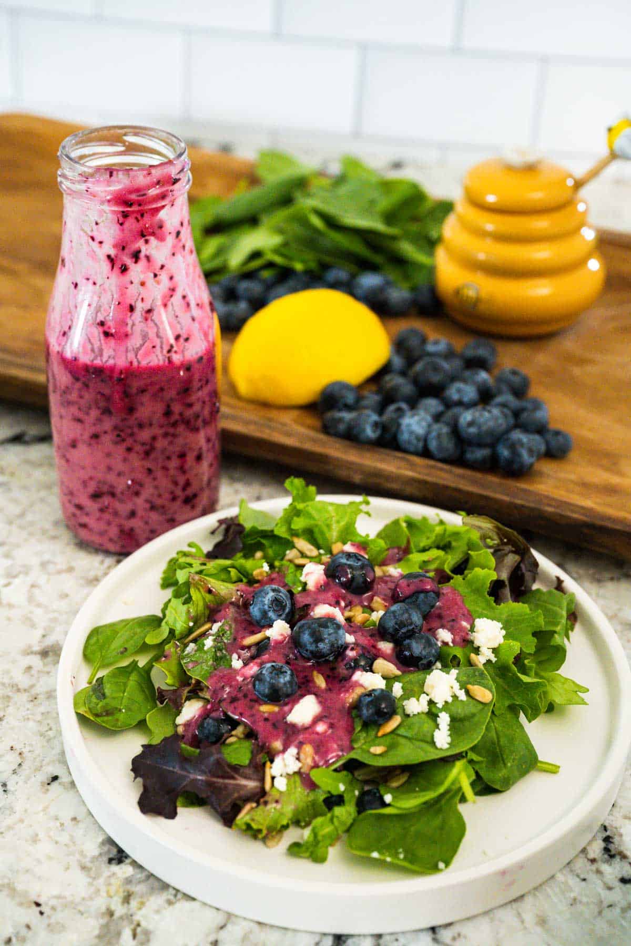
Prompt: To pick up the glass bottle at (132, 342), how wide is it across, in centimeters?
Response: 6.7 centimeters

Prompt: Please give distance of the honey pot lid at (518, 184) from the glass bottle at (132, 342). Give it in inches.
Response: 10.1 inches

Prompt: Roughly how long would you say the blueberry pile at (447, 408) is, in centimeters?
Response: 11.4 centimeters

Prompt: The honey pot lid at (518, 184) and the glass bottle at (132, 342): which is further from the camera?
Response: the honey pot lid

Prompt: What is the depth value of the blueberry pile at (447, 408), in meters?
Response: 0.690 meters

